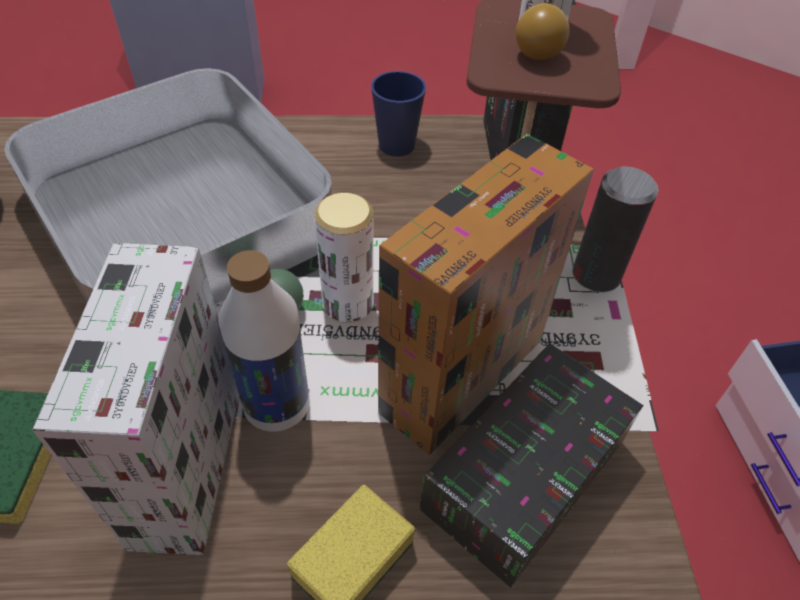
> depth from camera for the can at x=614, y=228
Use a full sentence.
The z-distance from the camera to the can at x=614, y=228 is 0.663 m.
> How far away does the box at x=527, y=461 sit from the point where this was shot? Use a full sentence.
Relative to the camera, the box at x=527, y=461 sits at a depth of 0.537 m.
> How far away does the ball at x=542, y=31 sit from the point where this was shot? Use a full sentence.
Seen from the camera, the ball at x=542, y=31 lies at a depth of 0.539 m.
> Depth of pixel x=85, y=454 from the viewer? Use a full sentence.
The camera is separated from pixel x=85, y=454 by 0.419 m.
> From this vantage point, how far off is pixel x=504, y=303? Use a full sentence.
The distance between the lens and pixel x=504, y=303 is 0.535 m.
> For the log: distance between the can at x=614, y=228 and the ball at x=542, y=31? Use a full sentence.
Between the can at x=614, y=228 and the ball at x=542, y=31, the distance is 0.211 m.
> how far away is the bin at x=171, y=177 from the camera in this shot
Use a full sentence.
Seen from the camera, the bin at x=171, y=177 lies at a depth of 0.832 m.
